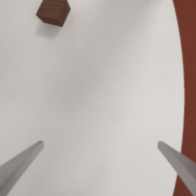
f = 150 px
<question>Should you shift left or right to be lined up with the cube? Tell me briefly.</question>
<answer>Going by the photo, left.</answer>
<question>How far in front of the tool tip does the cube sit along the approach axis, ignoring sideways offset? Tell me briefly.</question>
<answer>8.0 centimetres.</answer>
